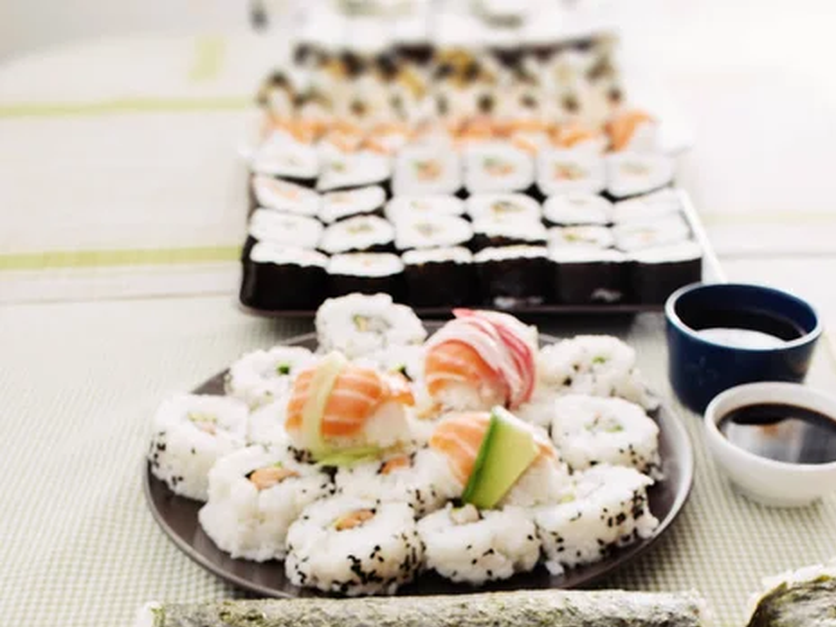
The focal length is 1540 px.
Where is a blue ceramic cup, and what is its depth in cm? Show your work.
Location: (736, 339)
Opposite edges: (669, 350), (820, 325)
Span in the image = √((820 - 669)² + (350 - 325)²) = 153 px
Actual span ≈ 7.6 cm
Distance = focal length · actual span / span in the image = 1540 · 7.6 / 153 = 76.5 cm
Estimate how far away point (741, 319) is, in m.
0.775
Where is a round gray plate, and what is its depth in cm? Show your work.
Location: (539, 579)
Opposite edges: (172, 536), (680, 508)
Span in the image = √((680 - 172)² + (536 - 508)²) = 509 px
Actual span ≈ 22.0 cm
Distance = focal length · actual span / span in the image = 1540 · 22.0 / 509 = 66.6 cm
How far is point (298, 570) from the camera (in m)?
0.629
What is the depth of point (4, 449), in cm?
74.3
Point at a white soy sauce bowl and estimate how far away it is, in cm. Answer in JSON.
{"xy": [791, 445], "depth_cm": 70.5}
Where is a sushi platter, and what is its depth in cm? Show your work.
Location: (420, 467)
Opposite edges: (145, 472), (690, 456)
Span in the image = √((690 - 145)² + (472 - 456)²) = 545 px
Actual span ≈ 23.6 cm
Distance = focal length · actual span / span in the image = 1540 · 23.6 / 545 = 66.7 cm
